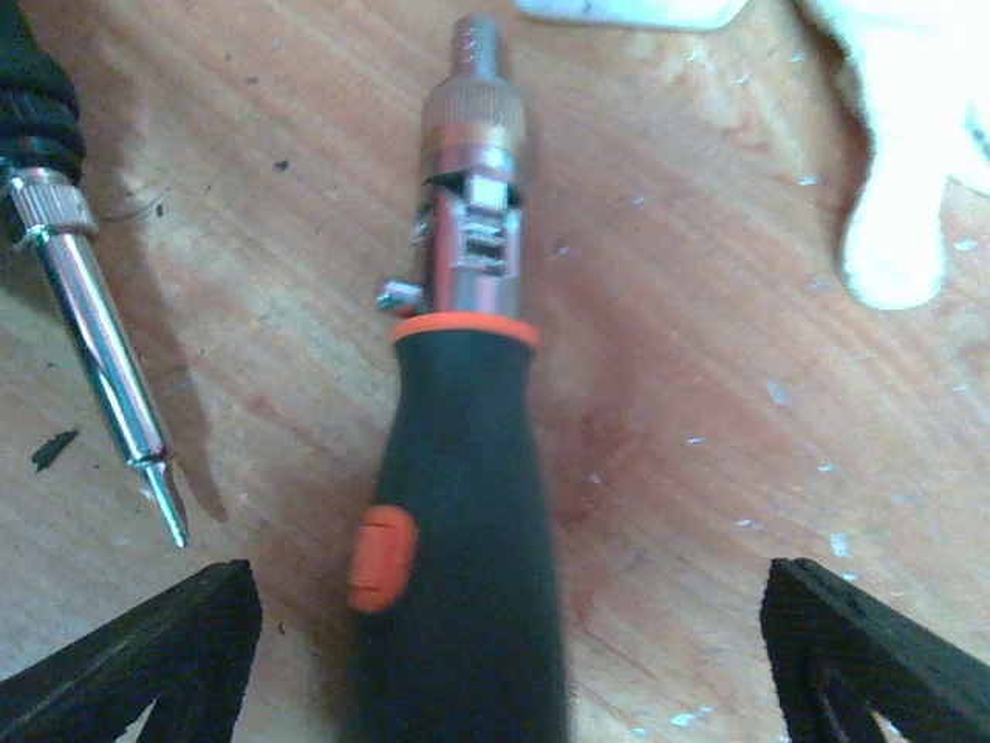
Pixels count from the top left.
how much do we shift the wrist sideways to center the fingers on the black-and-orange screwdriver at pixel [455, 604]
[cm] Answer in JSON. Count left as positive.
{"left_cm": 0.8}
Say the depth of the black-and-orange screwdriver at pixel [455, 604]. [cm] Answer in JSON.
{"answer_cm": 9.0}
